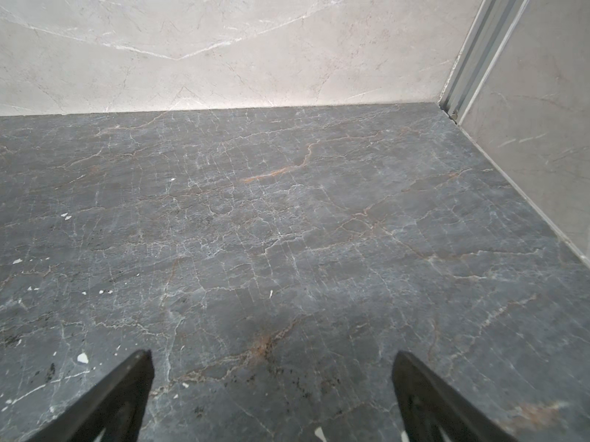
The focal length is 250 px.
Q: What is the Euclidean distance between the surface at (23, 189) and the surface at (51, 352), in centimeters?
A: 20.7 cm
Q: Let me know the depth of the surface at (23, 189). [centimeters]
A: 25.7 cm
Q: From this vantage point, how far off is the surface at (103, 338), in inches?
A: 6.5 in
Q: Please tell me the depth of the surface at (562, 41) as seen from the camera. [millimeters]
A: 306 mm
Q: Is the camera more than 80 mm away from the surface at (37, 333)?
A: yes
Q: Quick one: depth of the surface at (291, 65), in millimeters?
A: 375 mm
